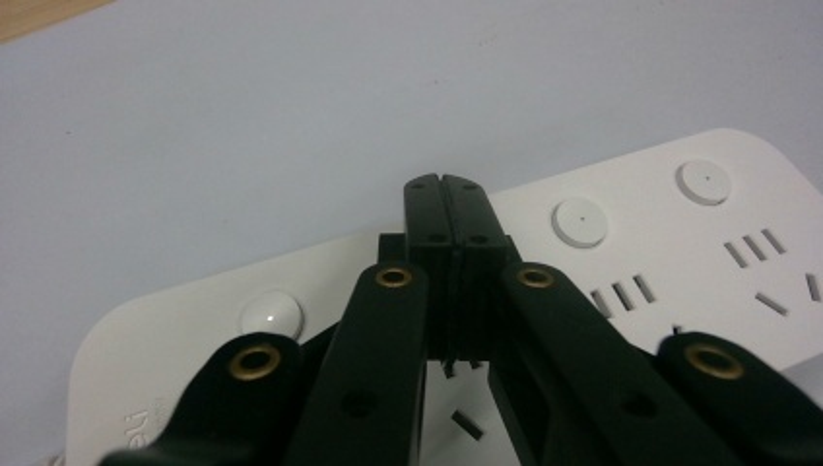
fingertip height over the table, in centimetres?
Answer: I'd estimate 3.9 centimetres.
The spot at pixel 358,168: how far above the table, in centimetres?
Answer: It's 0.0 centimetres up.
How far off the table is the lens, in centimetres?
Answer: It's 13.2 centimetres up.
